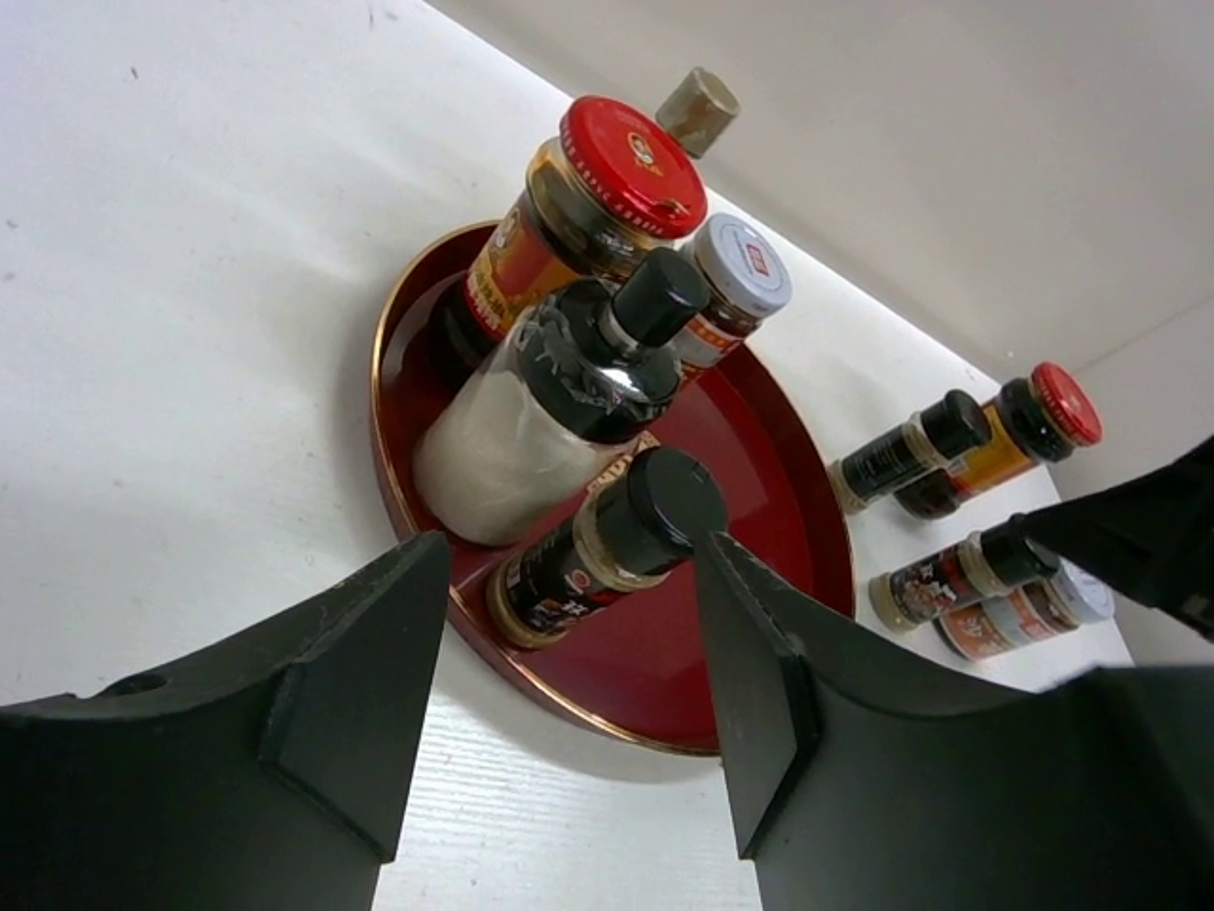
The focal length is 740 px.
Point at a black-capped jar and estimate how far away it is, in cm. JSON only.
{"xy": [638, 526], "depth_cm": 23.5}
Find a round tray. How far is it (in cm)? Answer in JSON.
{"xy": [626, 674], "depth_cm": 32.9}
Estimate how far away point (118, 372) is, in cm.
26.5
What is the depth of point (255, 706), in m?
0.071
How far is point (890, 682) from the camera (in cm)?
7.3
